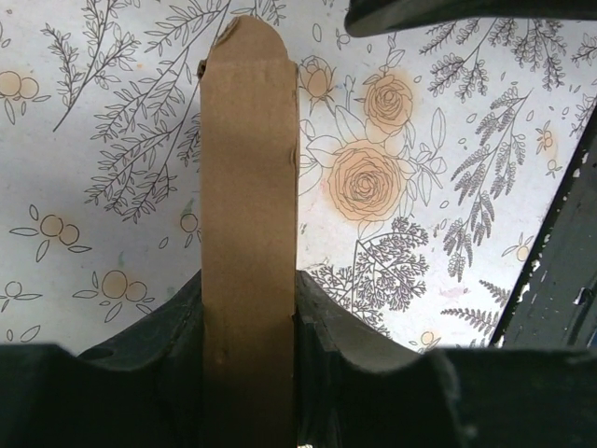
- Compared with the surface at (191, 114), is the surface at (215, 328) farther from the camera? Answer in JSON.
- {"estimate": false}
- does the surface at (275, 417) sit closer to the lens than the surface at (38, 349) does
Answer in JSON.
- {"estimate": false}
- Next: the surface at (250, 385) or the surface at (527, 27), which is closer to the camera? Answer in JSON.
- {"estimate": "surface at (250, 385)"}
